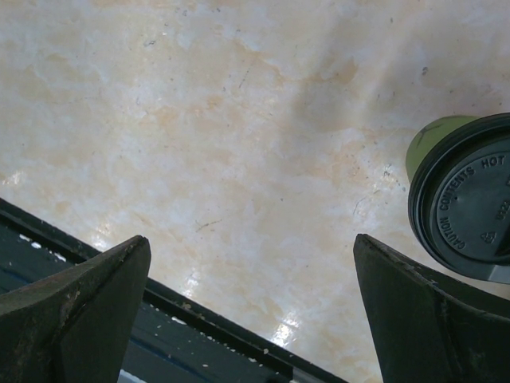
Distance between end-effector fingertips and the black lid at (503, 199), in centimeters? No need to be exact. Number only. 13
